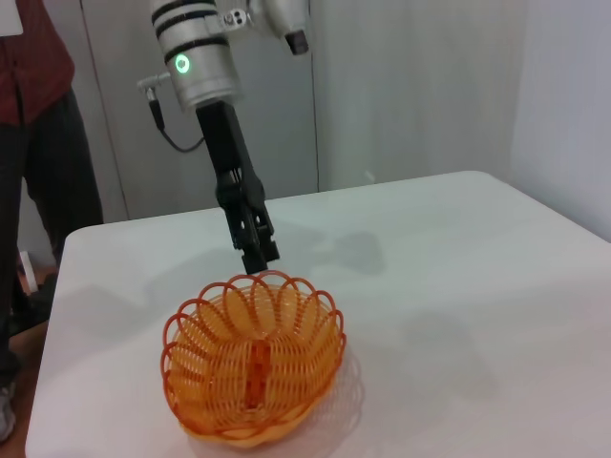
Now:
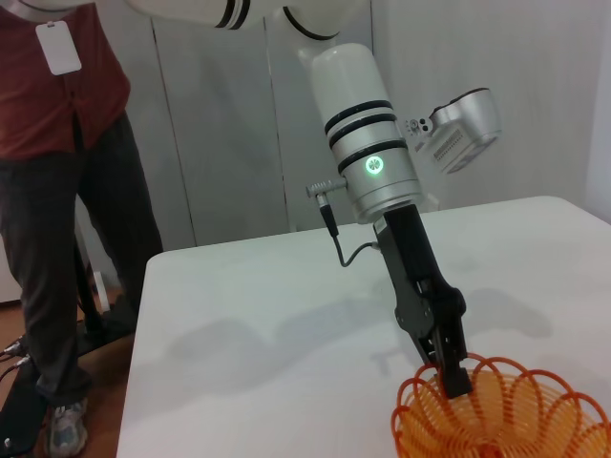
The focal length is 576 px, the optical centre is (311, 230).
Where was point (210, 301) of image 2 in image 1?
[132, 281]
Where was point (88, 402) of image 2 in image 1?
[16, 386]
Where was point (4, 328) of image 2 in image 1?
out of view
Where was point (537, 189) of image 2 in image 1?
[465, 165]
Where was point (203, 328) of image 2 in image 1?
[123, 309]
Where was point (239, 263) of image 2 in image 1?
[164, 241]
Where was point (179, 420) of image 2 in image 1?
[94, 404]
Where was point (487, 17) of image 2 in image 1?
out of view
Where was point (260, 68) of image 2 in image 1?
hidden
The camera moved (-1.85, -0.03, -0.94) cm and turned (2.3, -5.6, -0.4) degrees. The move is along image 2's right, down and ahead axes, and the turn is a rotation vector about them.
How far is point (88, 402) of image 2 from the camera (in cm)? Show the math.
Same point in image 1: (16, 386)
Lens distortion: small
Without the rotation = (16, 386) rotated by (-2.3, 5.6, 0.4) degrees = (80, 402)
Shift in x = 80 - 88 = -8 px, too small to triangulate
Depth by eye ≈ 171.5 cm
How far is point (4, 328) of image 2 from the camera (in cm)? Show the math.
Same point in image 1: out of view, so can't triangulate
Depth by eye ≈ 209.4 cm
